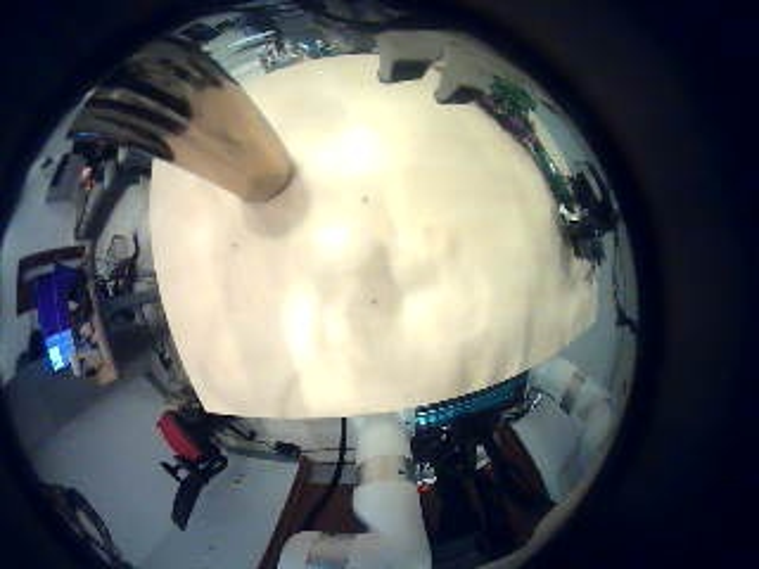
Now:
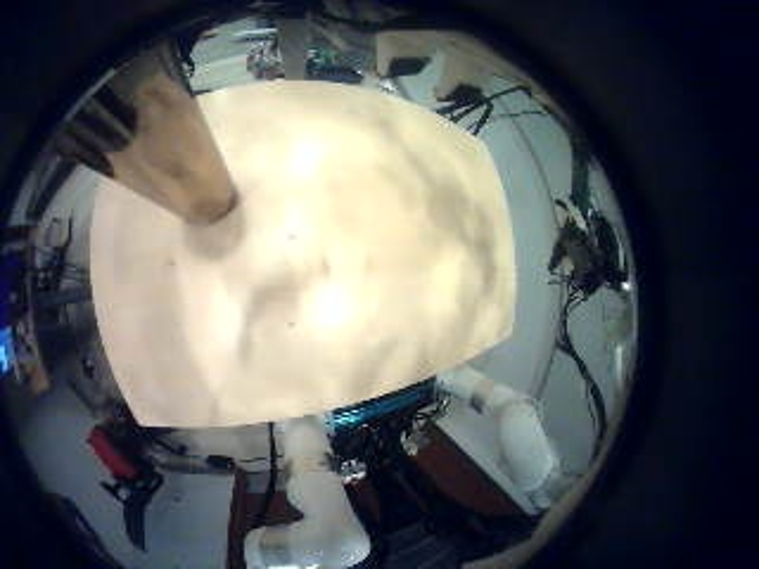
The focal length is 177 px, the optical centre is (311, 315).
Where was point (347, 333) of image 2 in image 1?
[437, 311]
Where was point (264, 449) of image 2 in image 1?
[334, 439]
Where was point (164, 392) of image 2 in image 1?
[233, 378]
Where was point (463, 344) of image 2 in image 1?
[556, 329]
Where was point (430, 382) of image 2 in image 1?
[523, 378]
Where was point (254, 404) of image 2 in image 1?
[327, 394]
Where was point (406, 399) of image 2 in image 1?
[495, 397]
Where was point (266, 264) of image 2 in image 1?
[336, 234]
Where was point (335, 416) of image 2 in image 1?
[418, 414]
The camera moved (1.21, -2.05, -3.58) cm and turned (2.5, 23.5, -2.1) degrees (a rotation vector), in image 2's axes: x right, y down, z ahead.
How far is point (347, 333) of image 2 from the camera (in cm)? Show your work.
Same point in image 1: (437, 311)
Lens distortion: too large to triangulate
Depth ≈ 29.3 cm
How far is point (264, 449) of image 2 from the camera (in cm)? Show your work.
Same point in image 1: (334, 439)
Lens distortion: too large to triangulate
Depth ≈ 116.2 cm
